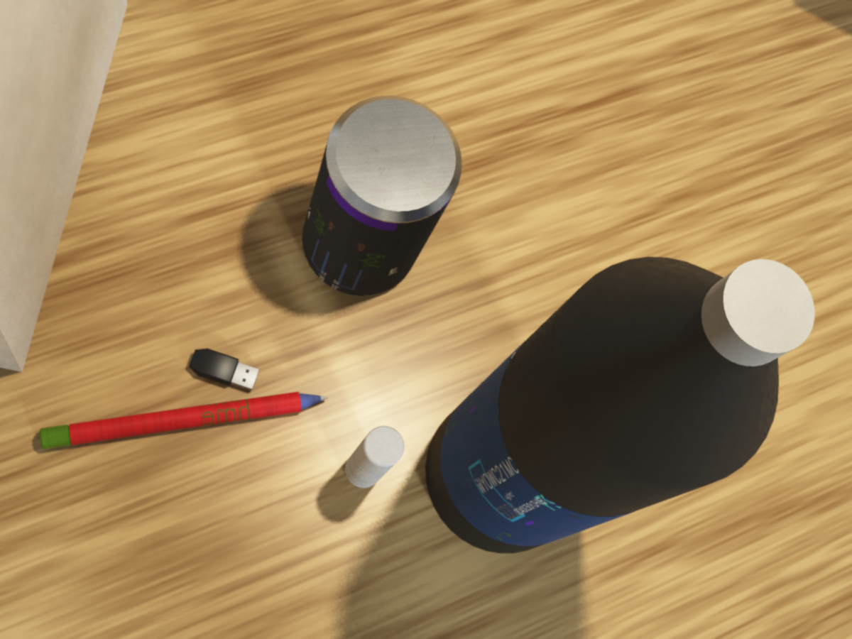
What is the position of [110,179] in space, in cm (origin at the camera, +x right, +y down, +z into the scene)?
(-17.6, -7.8, 65.1)

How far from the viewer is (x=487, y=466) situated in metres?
0.522

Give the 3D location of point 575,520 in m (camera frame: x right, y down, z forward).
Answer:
(0.064, 0.086, 0.503)

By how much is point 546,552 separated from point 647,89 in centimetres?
30.0

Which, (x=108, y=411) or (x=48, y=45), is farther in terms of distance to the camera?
(x=108, y=411)

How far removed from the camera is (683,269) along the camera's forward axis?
0.412 m

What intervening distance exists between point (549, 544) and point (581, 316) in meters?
0.255

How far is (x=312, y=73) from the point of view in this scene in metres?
0.695

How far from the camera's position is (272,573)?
1.992ft

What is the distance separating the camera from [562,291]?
0.687 meters

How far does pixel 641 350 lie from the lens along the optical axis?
39.0cm

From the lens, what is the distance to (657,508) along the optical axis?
0.660m

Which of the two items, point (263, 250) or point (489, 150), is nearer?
point (263, 250)

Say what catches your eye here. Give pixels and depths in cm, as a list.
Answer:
- can [379,194]: 54.8 cm
- cylinder [374,456]: 56.5 cm

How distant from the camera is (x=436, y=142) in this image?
56.1 cm

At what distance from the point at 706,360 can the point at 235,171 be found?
368 millimetres

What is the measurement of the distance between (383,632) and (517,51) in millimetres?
359

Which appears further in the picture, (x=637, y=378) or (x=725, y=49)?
(x=725, y=49)
